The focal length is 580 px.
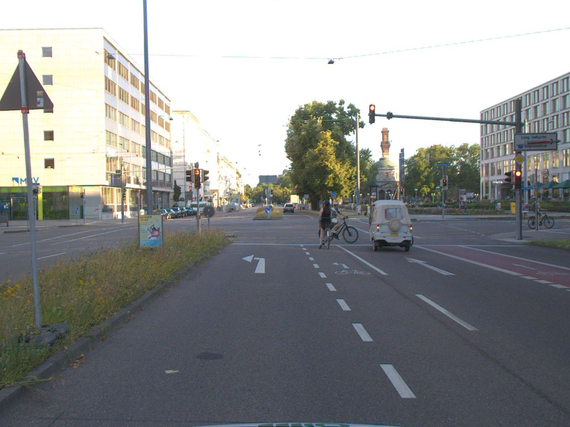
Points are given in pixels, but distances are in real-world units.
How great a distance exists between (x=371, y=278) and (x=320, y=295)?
2817 mm

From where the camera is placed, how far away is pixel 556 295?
1006 cm

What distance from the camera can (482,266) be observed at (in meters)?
14.9

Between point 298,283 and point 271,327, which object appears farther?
point 298,283

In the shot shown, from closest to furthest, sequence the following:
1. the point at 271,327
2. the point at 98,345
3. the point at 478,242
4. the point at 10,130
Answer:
the point at 98,345
the point at 271,327
the point at 478,242
the point at 10,130

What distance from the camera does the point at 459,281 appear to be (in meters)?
12.0

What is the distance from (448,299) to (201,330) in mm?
4684

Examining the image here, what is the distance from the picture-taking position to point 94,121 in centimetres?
7128

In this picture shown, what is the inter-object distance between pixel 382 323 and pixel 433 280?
4905mm

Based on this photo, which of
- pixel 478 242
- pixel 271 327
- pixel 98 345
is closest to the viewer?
pixel 98 345

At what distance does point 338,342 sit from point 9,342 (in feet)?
11.3

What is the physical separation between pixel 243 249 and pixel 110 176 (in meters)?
48.7

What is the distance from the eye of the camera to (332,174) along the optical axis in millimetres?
75783

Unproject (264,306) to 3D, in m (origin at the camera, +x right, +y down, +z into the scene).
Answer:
(-0.31, 1.36, 8.76)

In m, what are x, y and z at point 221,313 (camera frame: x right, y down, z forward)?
(-0.90, 1.36, 8.18)

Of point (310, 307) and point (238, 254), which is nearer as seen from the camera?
point (310, 307)

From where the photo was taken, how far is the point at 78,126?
71.3 metres

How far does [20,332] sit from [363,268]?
10.0 m

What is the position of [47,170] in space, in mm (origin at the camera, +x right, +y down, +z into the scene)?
(-29623, -5154, 71295)

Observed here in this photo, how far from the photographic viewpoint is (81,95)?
71198mm

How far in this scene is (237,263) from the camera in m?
15.1

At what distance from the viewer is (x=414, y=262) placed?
1620 cm

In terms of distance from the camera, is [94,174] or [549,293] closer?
[549,293]
